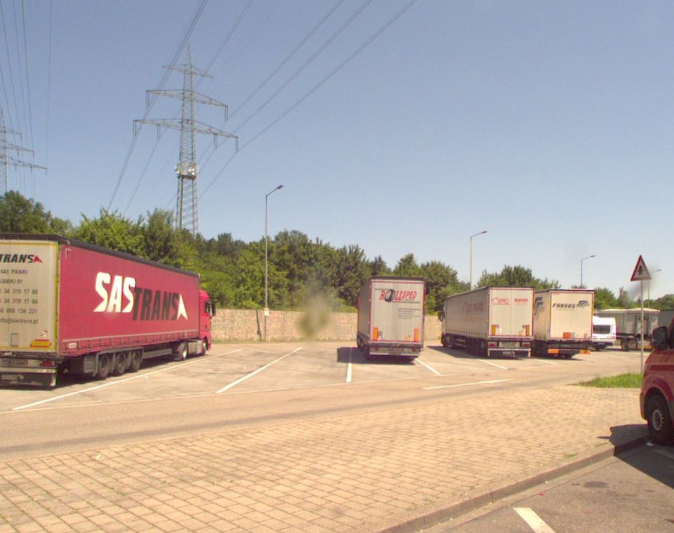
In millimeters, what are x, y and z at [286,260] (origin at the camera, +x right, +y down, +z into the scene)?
(-4882, -431, 56574)

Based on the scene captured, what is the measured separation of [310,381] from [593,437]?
11.6 metres

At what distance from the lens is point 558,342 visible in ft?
118

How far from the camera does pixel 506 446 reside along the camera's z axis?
709cm

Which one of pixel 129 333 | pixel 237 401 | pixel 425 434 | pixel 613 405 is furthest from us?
pixel 129 333

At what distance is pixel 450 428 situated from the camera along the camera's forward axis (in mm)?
8490

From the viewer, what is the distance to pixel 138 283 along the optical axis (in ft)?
67.8

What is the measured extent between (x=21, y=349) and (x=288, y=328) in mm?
35824

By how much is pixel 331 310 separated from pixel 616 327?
1010 inches

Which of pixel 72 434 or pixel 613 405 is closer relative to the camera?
pixel 72 434

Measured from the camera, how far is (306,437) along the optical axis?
25.0 ft

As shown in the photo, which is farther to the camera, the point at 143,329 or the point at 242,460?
the point at 143,329

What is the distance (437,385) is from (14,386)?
1196 cm

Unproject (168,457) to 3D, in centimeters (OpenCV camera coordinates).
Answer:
(-191, 214, 640)

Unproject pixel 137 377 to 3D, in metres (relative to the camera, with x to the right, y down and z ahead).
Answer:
(-6.62, 3.65, 19.14)

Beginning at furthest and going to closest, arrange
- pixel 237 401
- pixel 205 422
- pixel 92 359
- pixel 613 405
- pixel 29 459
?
pixel 92 359 → pixel 237 401 → pixel 613 405 → pixel 205 422 → pixel 29 459

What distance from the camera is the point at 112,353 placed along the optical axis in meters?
18.5

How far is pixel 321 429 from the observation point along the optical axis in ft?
27.3

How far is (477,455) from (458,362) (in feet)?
75.3

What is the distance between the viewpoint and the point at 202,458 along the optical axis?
6.38 m

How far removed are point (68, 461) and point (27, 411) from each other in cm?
654

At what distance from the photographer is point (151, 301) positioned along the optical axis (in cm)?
2180

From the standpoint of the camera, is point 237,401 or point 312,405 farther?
point 237,401
